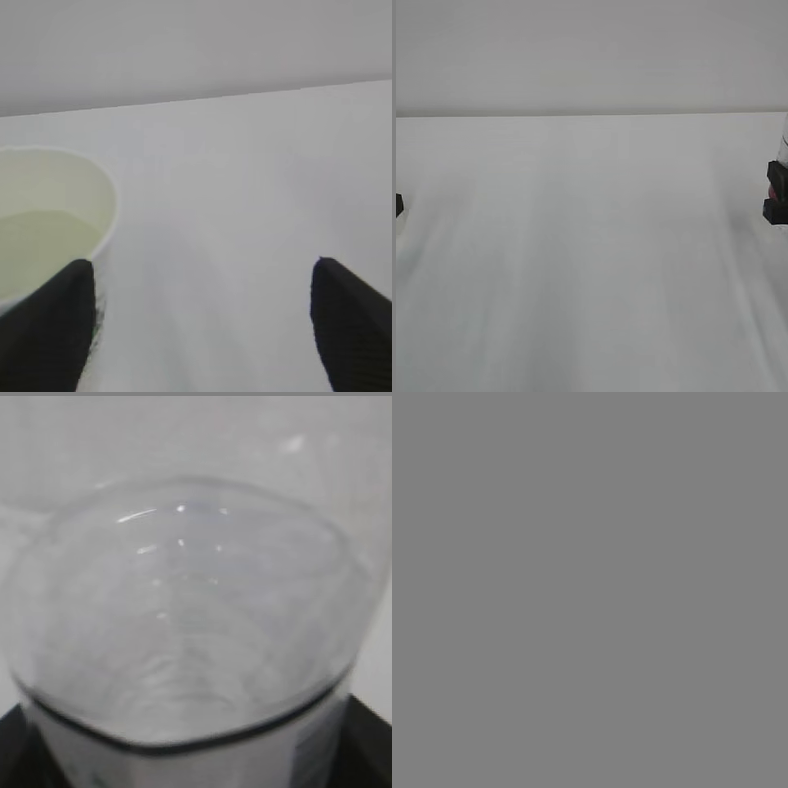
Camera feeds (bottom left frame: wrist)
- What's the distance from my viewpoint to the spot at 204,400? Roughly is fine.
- 0.36m.
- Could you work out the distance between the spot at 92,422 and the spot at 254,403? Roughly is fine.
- 0.13m.
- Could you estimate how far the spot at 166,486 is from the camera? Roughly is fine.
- 0.40m.
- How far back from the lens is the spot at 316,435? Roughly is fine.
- 0.38m.
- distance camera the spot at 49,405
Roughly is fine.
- 0.36m.
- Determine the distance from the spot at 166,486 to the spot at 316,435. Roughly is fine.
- 0.13m.
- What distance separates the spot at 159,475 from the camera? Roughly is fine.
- 0.40m.
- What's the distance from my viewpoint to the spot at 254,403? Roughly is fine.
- 0.37m.
